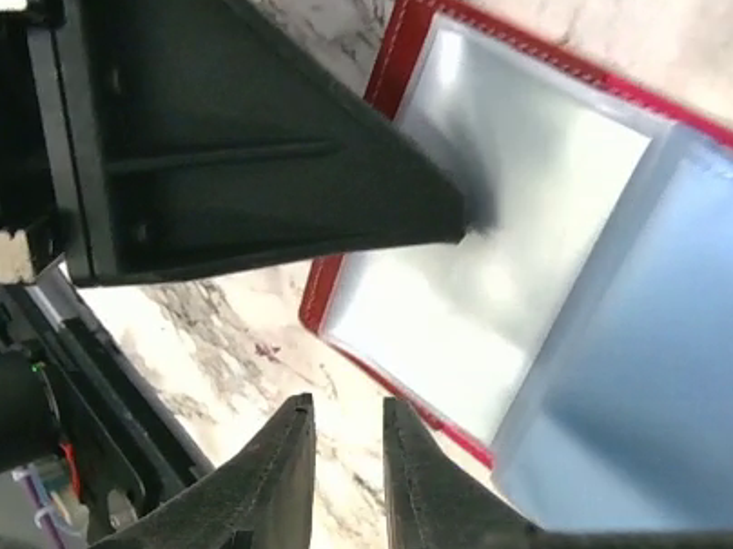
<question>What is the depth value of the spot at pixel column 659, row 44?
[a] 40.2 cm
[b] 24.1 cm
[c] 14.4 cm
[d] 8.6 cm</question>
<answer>c</answer>
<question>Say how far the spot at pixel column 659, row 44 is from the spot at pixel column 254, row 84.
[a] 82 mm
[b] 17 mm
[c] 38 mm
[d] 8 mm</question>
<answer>a</answer>
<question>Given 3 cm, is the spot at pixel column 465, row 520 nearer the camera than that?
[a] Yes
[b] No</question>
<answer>b</answer>
